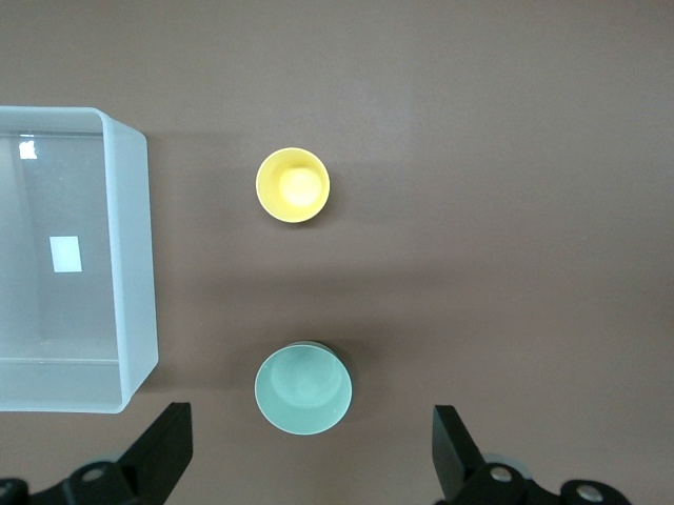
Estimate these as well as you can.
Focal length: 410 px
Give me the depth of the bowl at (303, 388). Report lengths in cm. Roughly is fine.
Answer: 55
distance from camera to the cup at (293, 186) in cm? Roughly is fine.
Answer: 50
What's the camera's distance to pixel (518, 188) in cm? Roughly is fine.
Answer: 50
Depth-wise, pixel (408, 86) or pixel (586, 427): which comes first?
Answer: pixel (408, 86)
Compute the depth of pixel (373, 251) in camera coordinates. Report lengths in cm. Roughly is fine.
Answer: 52
